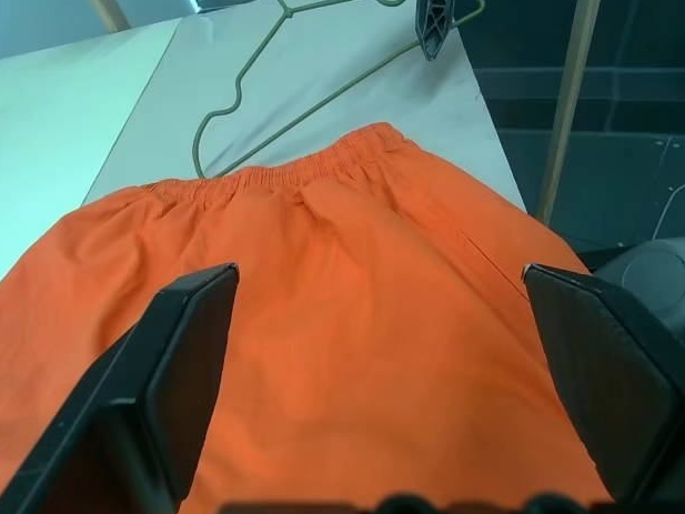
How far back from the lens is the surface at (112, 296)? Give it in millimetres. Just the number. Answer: 295
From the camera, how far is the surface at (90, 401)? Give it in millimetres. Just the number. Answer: 60
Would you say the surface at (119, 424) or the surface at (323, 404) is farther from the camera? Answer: surface at (323, 404)
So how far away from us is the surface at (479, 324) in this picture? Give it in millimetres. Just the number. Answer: 228
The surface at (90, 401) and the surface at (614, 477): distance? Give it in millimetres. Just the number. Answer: 84
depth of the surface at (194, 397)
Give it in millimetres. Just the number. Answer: 76
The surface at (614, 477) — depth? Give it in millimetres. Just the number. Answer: 72
